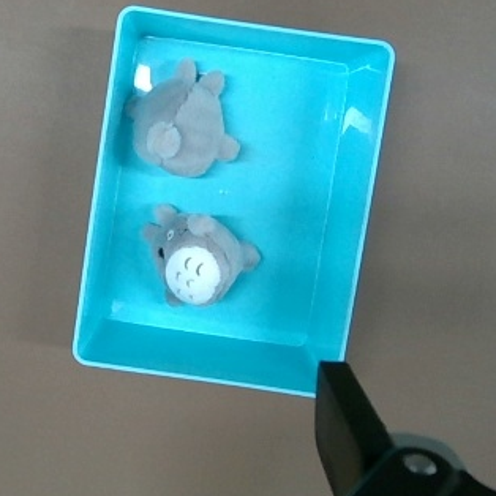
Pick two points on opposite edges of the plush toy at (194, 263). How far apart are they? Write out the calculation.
Actual span ≈ 10.8 cm
Opposite edges: (144, 227), (229, 288)
Span in the image = sqrt((229 - 144)^2 + (288 - 227)^2) = 105 px
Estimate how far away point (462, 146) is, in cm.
63.4
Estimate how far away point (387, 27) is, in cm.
62.7
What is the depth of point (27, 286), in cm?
64.8
